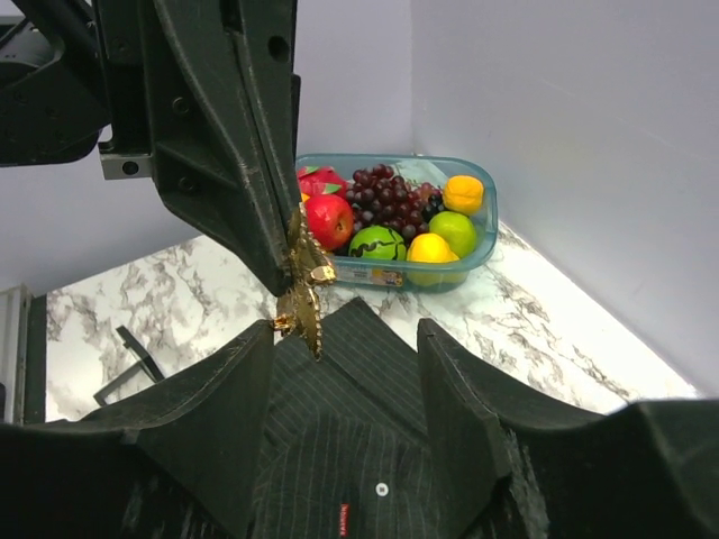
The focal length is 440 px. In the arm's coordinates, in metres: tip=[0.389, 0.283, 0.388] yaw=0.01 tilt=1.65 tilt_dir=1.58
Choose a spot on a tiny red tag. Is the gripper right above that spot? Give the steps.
Tiny red tag: at (345, 505)
Where the gripper would land: (344, 330)
Error right in the image ≈ -0.025 m
Error up in the image ≈ 0.036 m (as if seen from straight overhead; perspective puts the point's pixel below the landing spot)
Image right, in the arm's axes = (cos(yaw), sin(yaw)) = (cos(0.01), sin(0.01)) = (1.000, 0.010)
Image up, in the arm's axes = (-sin(yaw), cos(yaw)) = (-0.010, 1.000)
Move = error right × image right + error up × image up = -0.025 × (1.000, 0.010) + 0.036 × (-0.010, 1.000) = (-0.025, 0.036) m
Target = tip + move = (0.389, 0.283) + (-0.025, 0.036) = (0.364, 0.319) m
Distance to move = √((-0.025)² + 0.036²) = 0.044 m
Lined up (within 0.02 m)? 0.044 ≥ 0.02, so no
